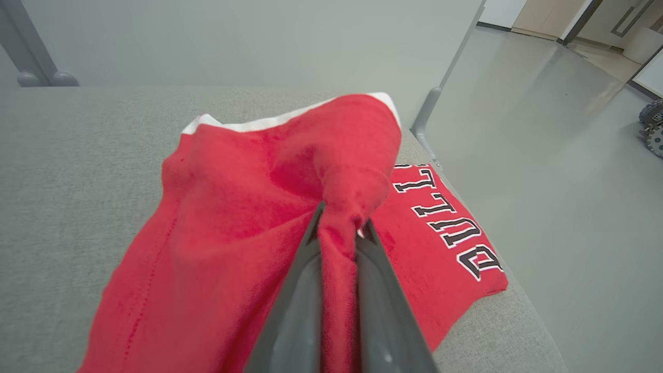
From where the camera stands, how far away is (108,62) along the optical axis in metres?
0.520

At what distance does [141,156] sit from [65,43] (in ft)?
1.604

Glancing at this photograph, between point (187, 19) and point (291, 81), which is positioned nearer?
point (187, 19)

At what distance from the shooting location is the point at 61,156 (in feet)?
0.680

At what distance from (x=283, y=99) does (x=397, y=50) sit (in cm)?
48.9

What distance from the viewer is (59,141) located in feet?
0.709

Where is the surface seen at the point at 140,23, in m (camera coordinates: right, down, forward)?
(-0.380, -0.325, 0.487)

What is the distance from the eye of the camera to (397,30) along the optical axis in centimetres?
64.3

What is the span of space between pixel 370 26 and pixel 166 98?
0.524 m

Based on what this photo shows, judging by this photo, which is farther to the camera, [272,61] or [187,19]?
[272,61]

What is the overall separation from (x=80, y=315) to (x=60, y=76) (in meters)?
0.611

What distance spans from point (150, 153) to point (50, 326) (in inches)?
5.67

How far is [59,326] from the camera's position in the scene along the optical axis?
13.9 cm

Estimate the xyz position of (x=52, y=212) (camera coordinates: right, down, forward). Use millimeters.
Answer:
(-203, 18, 176)

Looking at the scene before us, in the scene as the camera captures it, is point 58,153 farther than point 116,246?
Yes

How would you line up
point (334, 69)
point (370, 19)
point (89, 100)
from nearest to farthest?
1. point (89, 100)
2. point (370, 19)
3. point (334, 69)

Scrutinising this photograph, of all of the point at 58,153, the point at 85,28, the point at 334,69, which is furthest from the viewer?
the point at 334,69

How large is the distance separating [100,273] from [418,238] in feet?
0.762

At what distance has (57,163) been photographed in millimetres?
202

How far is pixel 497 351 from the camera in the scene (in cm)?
18.6

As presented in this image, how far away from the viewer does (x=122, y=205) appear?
0.192 m

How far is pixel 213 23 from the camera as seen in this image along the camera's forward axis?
525mm

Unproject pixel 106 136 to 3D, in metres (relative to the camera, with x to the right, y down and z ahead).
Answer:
(-0.210, -0.047, 0.232)
